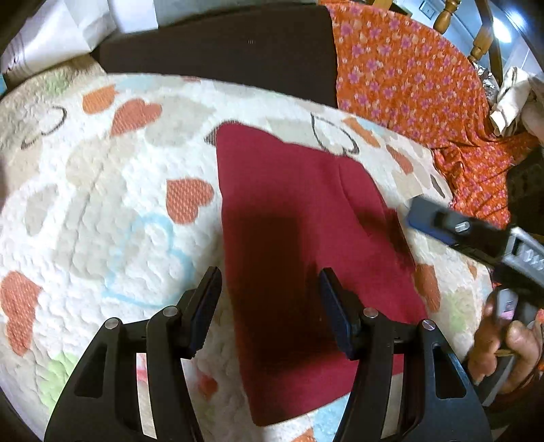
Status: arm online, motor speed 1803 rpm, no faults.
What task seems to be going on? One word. Folding
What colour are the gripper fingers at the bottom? Black
Am I right that the quilt at x=102, y=204 is closer to the camera than the red cloth at x=299, y=258, or not? (Y/N) N
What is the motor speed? 1803 rpm
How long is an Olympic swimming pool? 50 metres
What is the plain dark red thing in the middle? It is a piece of cloth, possibly a garment.
